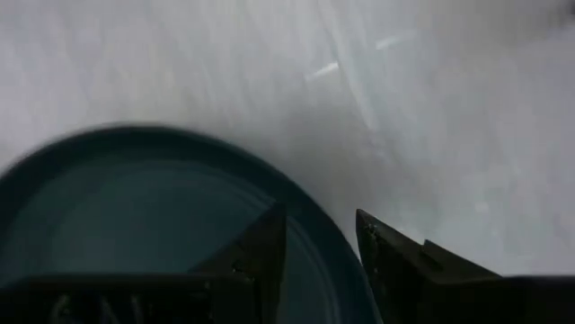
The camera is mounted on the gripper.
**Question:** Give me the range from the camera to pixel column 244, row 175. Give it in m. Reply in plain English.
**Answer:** The depth is 0.150 m.

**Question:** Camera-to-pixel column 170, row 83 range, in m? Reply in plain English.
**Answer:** Close to 0.152 m.

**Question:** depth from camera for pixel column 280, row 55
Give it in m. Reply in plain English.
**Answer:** Depth: 0.144 m.

